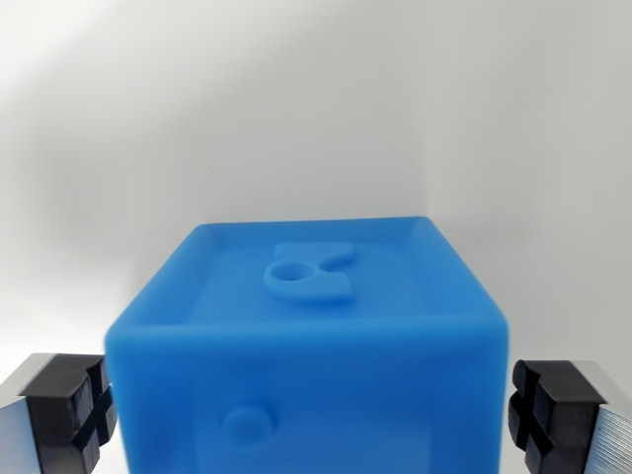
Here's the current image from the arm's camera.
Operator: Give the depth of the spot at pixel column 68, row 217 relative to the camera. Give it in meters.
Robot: about 0.114 m
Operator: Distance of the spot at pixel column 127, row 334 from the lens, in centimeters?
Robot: about 6.7 cm
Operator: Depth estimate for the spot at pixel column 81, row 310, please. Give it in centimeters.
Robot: about 12.1 cm
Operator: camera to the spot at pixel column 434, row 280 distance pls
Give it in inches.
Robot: about 3.2 in
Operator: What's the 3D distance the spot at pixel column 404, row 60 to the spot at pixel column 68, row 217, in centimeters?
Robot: about 8.2 cm
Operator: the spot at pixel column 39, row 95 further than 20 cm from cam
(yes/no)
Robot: no
